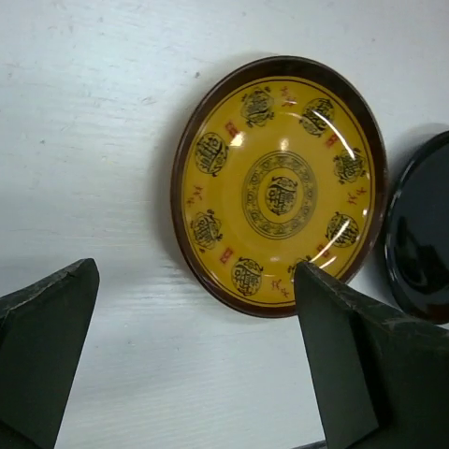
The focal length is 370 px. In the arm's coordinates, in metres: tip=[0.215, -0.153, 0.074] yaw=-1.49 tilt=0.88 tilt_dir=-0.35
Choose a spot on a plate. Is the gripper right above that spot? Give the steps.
Plate: pixel (280, 170)
Where the gripper would land: (151, 248)
Gap right in the picture ≈ 0.080 m
Gap up in the picture ≈ 0.044 m
Picture right, in the arm's axes = (cos(yaw), sin(yaw)) = (cos(-1.49), sin(-1.49)) = (0.081, -0.997)
Picture up, in the arm's axes = (-sin(yaw), cos(yaw)) = (0.997, 0.081)
Move = gap right × picture right + gap up × picture up = 0.080 × (0.081, -0.997) + 0.044 × (0.997, 0.081) = (0.050, -0.076) m
Target = tip + move = (0.215, -0.153) + (0.050, -0.076) = (0.265, -0.229) m
Length of the move = √(0.050² + (-0.076)²) = 0.091 m
Lined up (within 0.02 m)? 0.091 ≥ 0.02, so no
